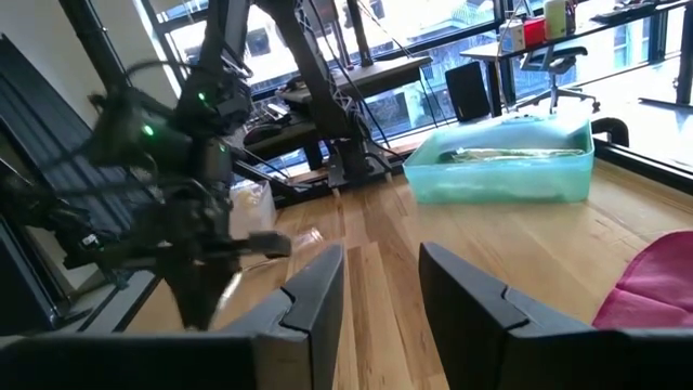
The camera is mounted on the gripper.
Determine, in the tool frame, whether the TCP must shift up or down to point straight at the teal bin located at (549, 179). down
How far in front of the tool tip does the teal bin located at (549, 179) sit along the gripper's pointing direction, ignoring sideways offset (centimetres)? 33.2
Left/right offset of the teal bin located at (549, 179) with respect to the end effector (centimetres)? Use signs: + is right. 24.0
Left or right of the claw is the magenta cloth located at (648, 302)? right
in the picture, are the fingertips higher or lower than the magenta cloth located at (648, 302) Higher.
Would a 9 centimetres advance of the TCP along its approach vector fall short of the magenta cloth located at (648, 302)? Yes.
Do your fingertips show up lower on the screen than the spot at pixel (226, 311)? No.
